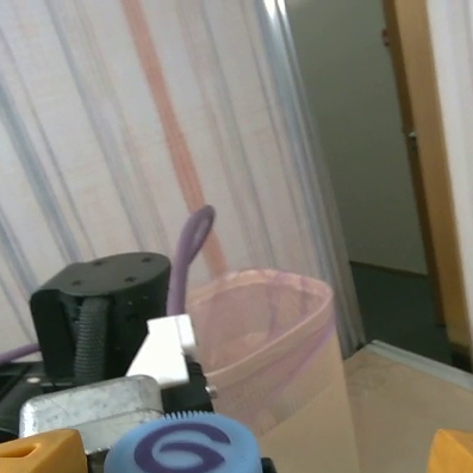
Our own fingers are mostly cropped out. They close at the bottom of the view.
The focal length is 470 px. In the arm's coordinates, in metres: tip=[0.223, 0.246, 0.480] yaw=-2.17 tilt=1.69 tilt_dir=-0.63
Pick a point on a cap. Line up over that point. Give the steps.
Cap: pixel (182, 459)
Where the gripper would land: (256, 452)
Gap right in the picture ≈ -0.015 m
Gap up in the picture ≈ -0.002 m
Picture right, in the arm's axes = (cos(yaw), sin(yaw)) = (cos(-2.17), sin(-2.17)) = (-0.564, -0.826)
Picture up, in the arm's axes = (-sin(yaw), cos(yaw)) = (0.826, -0.564)
Move = gap right × picture right + gap up × picture up = -0.015 × (-0.564, -0.826) + (-0.002) × (0.826, -0.564) = (0.007, 0.014) m
New position = tip + move = (0.223, 0.246) + (0.007, 0.014) = (0.230, 0.260) m
Distance to move = √(0.007² + 0.014²) = 0.016 m
Lined up before the move (within 0.02 m)? 0.016 < 0.02, so yes
